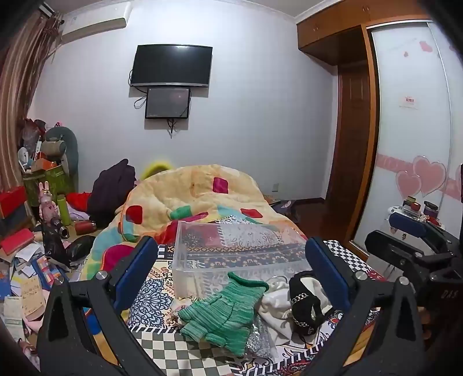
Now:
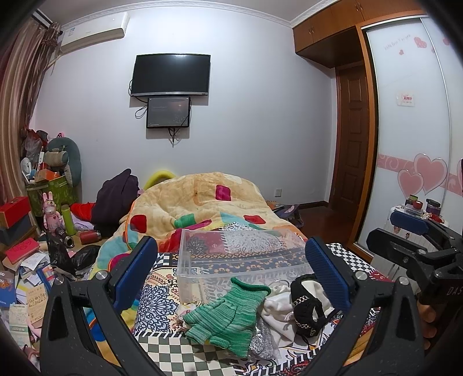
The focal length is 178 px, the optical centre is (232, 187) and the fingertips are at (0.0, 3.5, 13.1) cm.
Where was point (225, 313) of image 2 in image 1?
[222, 309]
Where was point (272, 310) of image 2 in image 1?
[270, 307]
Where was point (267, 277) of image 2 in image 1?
[264, 272]
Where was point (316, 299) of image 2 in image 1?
[315, 296]
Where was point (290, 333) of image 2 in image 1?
[288, 331]
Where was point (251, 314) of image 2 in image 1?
[248, 311]
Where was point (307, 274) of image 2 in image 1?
[306, 271]
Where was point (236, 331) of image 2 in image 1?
[233, 328]
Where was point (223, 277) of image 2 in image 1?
[219, 271]
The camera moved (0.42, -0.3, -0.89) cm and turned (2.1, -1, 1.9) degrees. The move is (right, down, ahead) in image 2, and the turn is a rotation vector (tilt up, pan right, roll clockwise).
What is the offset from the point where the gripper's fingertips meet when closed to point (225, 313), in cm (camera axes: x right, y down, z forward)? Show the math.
Same point in image 1: (222, 309)
Lens distortion: too large to triangulate
Depth ≈ 16.7 cm
Right of the camera ≈ -0.8 cm
Down from the camera ≈ 14.5 cm
Offset = (right, down, depth) - fingertips = (-0.8, 14.5, 16.7) - (0.0, 3.5, 13.1) = (-0.8, 11.0, 3.6) cm
If I closed now, would that point be between the fingertips? no
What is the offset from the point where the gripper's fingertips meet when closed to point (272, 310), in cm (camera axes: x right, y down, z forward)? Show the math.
Same point in image 1: (270, 307)
Lens distortion: too large to triangulate
Depth ≈ 19.1 cm
Right of the camera ≈ 5.4 cm
Down from the camera ≈ 16.5 cm
Offset = (right, down, depth) - fingertips = (5.4, 16.5, 19.1) - (0.0, 3.5, 13.1) = (5.4, 13.0, 6.0) cm
If I closed now, would that point be between the fingertips? no
